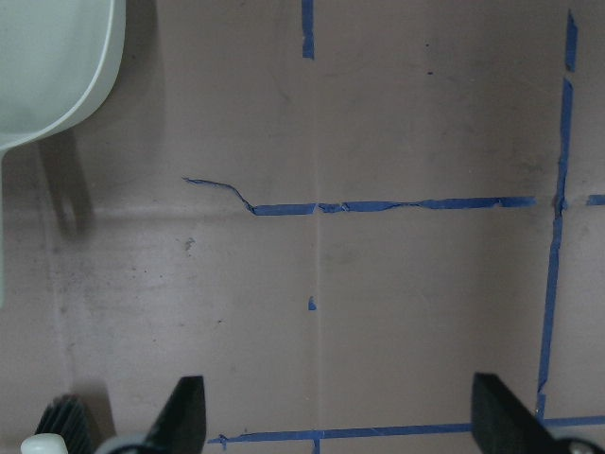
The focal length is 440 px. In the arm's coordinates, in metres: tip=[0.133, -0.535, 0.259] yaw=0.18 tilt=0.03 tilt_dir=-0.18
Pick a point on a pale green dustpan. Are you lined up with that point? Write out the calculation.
Pale green dustpan: pixel (61, 46)
Spot straight below the gripper: (308, 253)
Gap right in the picture ≈ -0.212 m
Gap up in the picture ≈ 0.190 m
Picture right, in the arm's axes = (cos(yaw), sin(yaw)) = (cos(0.18), sin(0.18)) = (0.984, 0.179)
Picture up, in the arm's axes = (-sin(yaw), cos(yaw)) = (-0.179, 0.984)
Move = gap right * picture right + gap up * picture up = -0.212 * (0.984, 0.179) + 0.190 * (-0.179, 0.984) = (-0.243, 0.149) m
Target = tip + move = (0.133, -0.535) + (-0.243, 0.149) = (-0.110, -0.386) m
Distance to move = sqrt((-0.243)^2 + 0.149^2) = 0.285 m
Lined up (within 0.02 m)? 0.285 >= 0.02, so no
